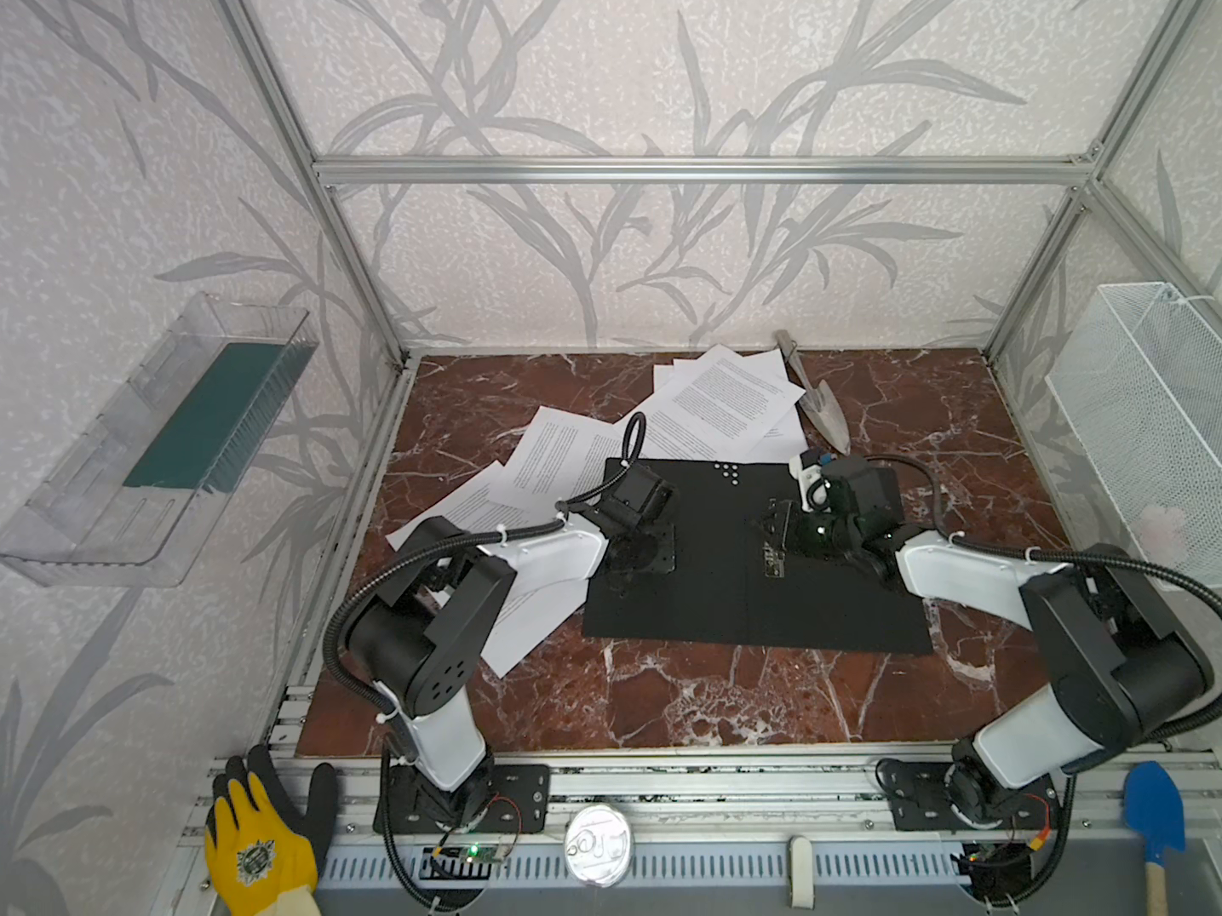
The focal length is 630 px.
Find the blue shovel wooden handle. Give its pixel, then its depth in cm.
(1152, 798), 76.6 cm
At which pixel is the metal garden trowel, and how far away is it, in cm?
(817, 397), 116.1 cm
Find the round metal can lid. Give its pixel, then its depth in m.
(598, 841), 0.681 m
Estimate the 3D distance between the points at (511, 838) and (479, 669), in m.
0.208
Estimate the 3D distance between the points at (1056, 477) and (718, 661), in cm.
69.8
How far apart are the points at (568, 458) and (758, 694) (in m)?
0.482
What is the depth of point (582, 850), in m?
0.674
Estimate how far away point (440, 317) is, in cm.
121.6
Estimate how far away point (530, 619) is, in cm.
90.5
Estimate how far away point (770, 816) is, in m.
0.745
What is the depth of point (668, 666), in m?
0.861
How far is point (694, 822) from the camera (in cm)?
74.4
